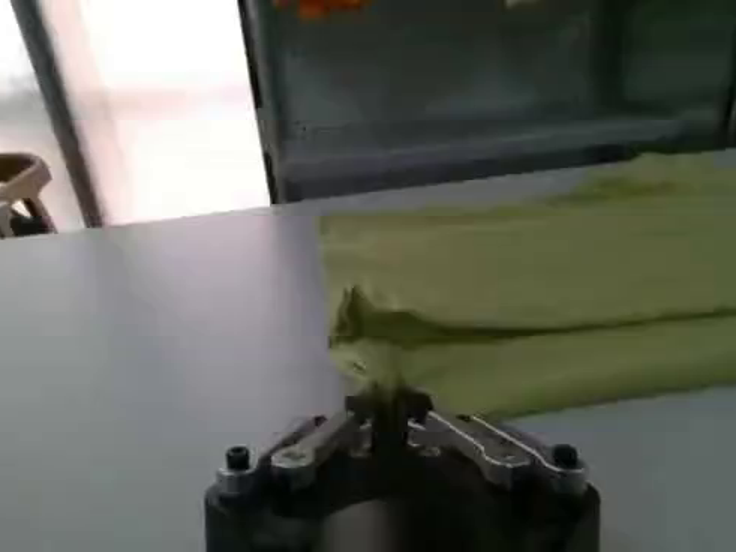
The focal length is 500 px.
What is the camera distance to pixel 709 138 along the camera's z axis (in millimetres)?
1086

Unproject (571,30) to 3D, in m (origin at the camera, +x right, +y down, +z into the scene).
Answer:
(0.563, -0.677, 1.382)

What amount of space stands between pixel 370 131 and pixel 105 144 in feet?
2.968

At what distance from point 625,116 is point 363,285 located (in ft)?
3.797

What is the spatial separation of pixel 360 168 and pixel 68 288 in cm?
76.4

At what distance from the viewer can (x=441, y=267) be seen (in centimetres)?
34.7

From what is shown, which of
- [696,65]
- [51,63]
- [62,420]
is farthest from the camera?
[51,63]

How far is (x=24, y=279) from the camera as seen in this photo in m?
0.417

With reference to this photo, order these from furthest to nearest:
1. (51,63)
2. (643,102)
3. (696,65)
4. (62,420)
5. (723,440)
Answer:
1. (51,63)
2. (643,102)
3. (696,65)
4. (62,420)
5. (723,440)

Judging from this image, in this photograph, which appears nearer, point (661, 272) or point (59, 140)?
point (661, 272)

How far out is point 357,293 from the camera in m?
0.320

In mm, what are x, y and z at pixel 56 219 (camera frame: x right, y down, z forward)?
(-1078, -194, 1672)

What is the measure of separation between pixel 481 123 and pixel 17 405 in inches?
48.28

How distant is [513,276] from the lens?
0.327 meters

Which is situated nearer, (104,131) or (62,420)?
(62,420)

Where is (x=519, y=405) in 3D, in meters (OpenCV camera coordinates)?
(0.066, 0.057, 0.218)

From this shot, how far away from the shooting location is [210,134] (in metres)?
1.585

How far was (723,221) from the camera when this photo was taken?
388 millimetres

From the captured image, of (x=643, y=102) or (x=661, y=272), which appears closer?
(x=661, y=272)

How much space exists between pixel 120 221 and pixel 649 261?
1.715 m

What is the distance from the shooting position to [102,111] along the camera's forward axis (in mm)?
1545

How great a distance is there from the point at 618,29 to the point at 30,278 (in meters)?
1.471

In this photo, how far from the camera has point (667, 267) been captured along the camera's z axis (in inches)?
12.69
